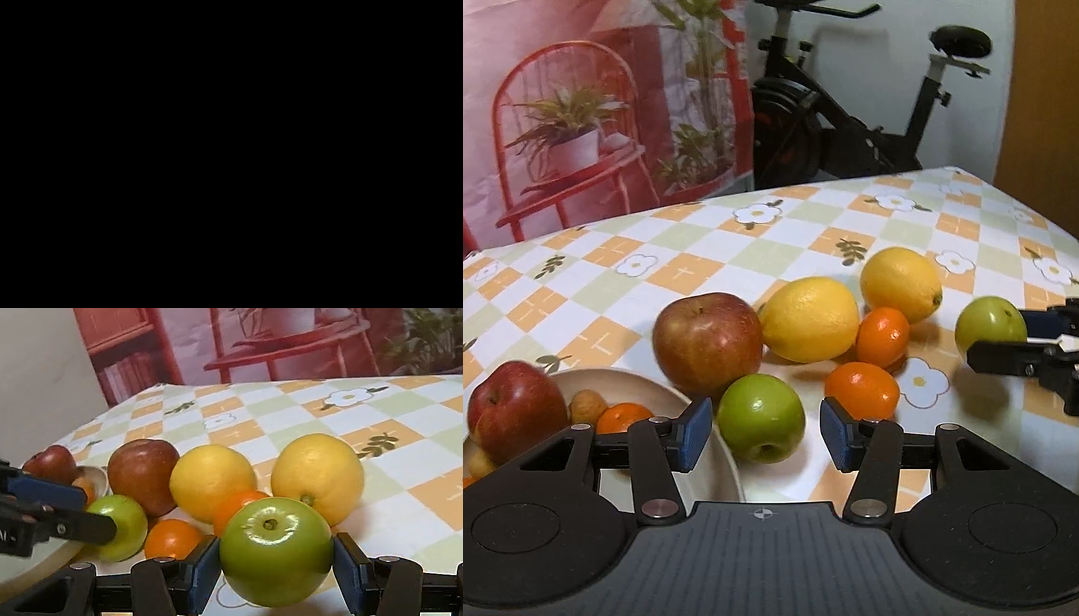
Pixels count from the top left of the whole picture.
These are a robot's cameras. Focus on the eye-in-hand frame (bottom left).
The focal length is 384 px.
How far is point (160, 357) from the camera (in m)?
0.919
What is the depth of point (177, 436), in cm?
45.3
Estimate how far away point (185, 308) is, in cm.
88.9
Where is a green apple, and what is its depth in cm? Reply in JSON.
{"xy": [275, 550], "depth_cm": 12.5}
